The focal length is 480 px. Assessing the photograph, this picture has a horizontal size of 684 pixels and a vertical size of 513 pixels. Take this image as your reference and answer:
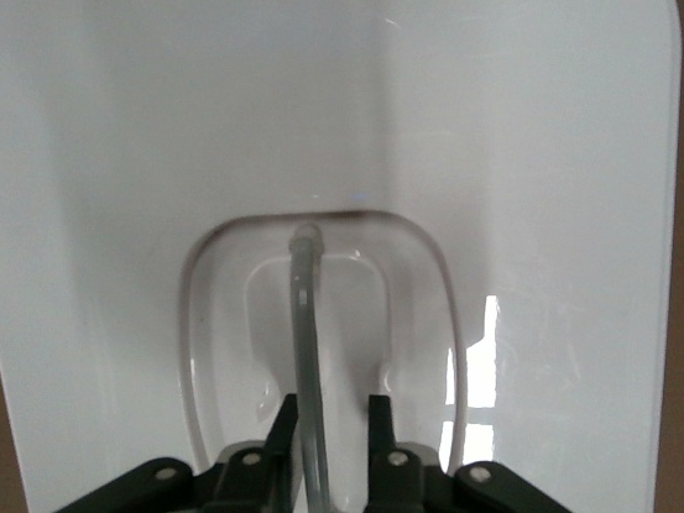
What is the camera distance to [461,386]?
17.2 centimetres

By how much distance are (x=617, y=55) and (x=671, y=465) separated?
0.148 metres

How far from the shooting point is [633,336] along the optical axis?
16.1cm

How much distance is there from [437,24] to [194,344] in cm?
13.8

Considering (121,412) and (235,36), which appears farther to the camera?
(121,412)

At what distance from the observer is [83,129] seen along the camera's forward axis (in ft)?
0.537

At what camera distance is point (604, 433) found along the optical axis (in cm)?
16.9

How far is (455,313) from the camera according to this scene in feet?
0.549

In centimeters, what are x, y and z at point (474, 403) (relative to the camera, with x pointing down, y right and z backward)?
(5.4, 4.9, -17.3)

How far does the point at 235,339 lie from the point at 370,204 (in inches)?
2.70

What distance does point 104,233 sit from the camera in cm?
17.3

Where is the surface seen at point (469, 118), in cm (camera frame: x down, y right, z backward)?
(-4.5, 4.1, -15.2)

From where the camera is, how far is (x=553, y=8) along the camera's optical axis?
14.4 centimetres

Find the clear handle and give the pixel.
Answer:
(307,366)

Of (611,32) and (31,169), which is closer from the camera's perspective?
(611,32)

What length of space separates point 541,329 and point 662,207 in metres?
0.056

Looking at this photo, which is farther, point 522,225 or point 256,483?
point 522,225

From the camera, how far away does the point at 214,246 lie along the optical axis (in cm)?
17.3
